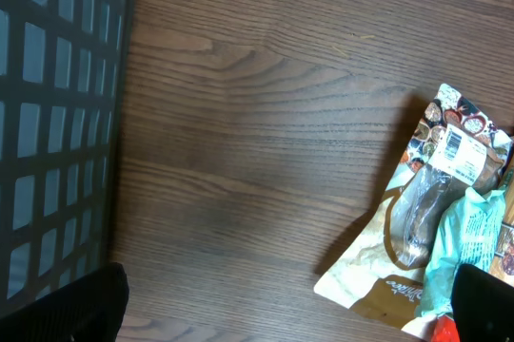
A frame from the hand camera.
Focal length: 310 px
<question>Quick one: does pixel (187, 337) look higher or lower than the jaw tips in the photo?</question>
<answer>Pixel (187, 337) is lower in the photo.</answer>
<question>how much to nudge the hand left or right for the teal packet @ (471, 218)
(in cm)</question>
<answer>Something like 15.9 centimetres to the right.</answer>
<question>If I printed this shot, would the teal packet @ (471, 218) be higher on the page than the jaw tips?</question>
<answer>Yes.</answer>
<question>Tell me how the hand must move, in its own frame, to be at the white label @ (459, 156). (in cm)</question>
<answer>You'd move 15.1 centimetres to the right, 3.4 centimetres down and 17.7 centimetres forward.</answer>
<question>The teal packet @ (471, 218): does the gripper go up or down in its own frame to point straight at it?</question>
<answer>In the gripper's frame, the vertical direction toward the teal packet @ (471, 218) is down.</answer>
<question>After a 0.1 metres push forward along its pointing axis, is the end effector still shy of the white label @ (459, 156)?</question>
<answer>Yes.</answer>
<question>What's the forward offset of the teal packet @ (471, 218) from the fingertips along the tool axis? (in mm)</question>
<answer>Roughly 148 millimetres.</answer>
